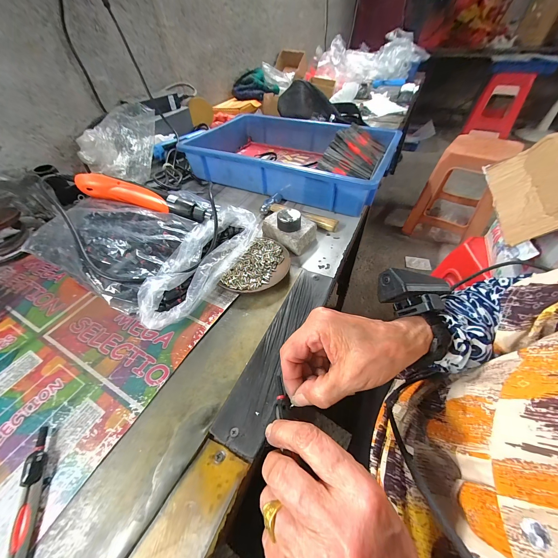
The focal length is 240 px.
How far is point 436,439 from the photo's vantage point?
230mm

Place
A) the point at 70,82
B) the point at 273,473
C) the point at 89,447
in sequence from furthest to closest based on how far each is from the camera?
the point at 70,82 → the point at 89,447 → the point at 273,473

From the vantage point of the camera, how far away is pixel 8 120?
1.419ft

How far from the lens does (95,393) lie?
0.25 m

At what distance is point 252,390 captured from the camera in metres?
0.24

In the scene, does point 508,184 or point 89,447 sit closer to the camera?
point 89,447

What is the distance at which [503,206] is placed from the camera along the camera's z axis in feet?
1.35

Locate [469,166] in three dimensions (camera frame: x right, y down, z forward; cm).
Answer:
(92.1, -54.4, 115.7)

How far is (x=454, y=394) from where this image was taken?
0.767 feet

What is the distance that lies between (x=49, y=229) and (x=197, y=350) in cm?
30.3

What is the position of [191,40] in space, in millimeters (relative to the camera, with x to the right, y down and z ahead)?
(-258, -702, 703)

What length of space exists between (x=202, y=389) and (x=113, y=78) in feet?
2.39

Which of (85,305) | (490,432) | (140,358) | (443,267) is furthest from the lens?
(443,267)

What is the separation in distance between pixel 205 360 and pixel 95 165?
0.51 metres

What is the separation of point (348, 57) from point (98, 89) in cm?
120.2

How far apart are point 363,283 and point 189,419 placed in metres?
1.12

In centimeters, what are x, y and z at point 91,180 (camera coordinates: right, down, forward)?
(-29.7, -15.7, 37.9)

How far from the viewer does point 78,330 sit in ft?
0.99

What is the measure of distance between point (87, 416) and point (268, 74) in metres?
1.28

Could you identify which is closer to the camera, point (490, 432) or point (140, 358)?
point (490, 432)

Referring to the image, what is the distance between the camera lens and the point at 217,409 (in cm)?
23.5

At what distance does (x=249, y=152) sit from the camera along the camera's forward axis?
69.7 centimetres

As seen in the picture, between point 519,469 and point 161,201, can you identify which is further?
point 161,201
